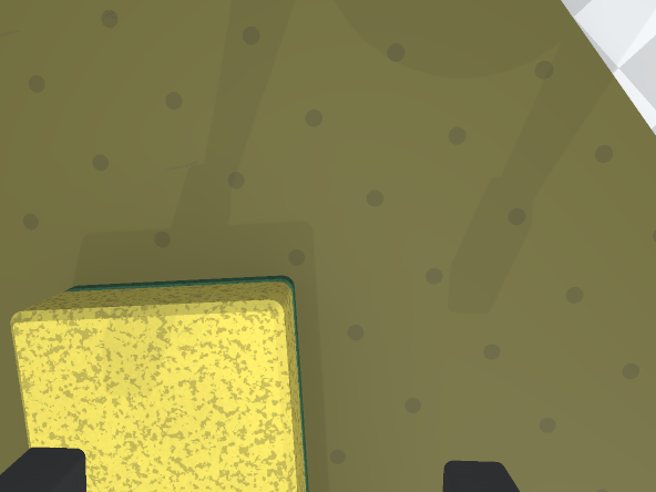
Q: Report the depth value at the spot at column 36, row 277. Measure in mm.
A: 137 mm
Q: Report the depth value at the spot at column 100, row 228. Measure in mm.
A: 134 mm
Q: Report the depth value at the sponge at column 173, row 402. Measure in mm.
A: 112 mm
Q: Report the depth value at the spot at column 28, row 9. Measure in mm.
A: 125 mm
